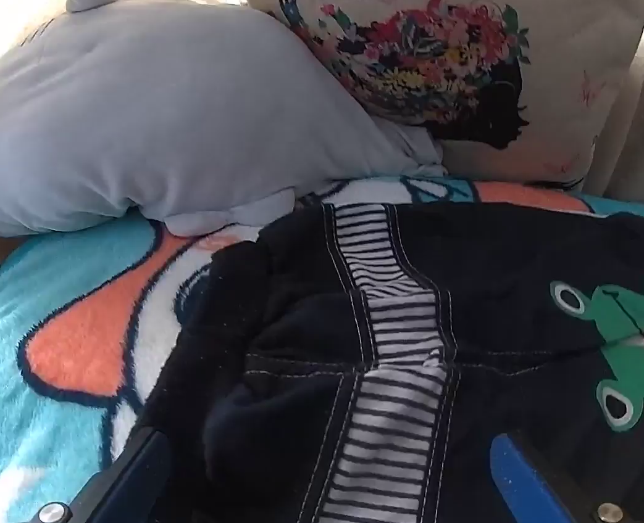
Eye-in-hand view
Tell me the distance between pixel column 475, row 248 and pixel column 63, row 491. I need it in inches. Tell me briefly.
The estimated distance from pixel column 63, row 491 to pixel column 475, row 248 is 10.8 in.
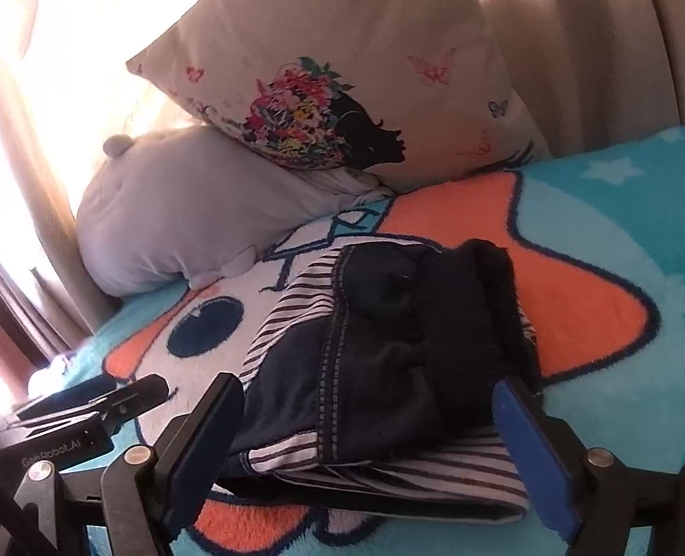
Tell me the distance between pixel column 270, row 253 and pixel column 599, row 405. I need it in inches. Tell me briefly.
The estimated distance from pixel column 599, row 405 to pixel column 270, row 253 is 14.4 in.
